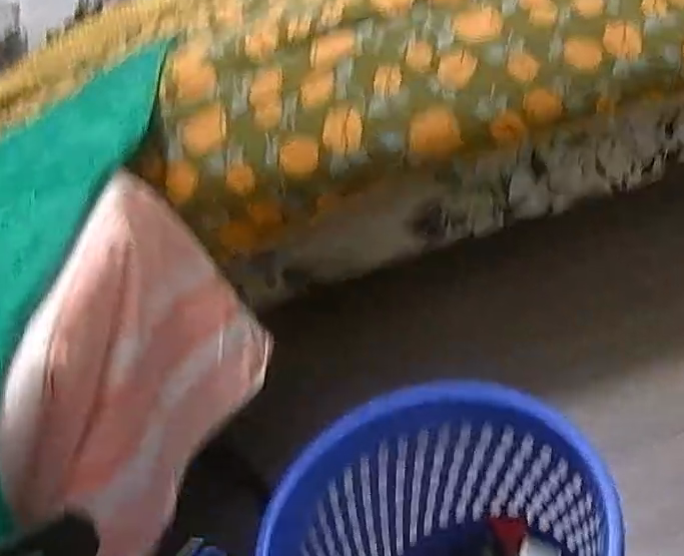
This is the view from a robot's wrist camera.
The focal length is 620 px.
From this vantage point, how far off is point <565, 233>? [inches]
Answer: 36.8
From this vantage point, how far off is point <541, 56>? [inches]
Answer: 22.0
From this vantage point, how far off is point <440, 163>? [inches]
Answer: 23.5
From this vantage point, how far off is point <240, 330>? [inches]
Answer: 25.1
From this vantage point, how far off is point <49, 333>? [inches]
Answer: 12.5
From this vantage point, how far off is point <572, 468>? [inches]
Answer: 15.7
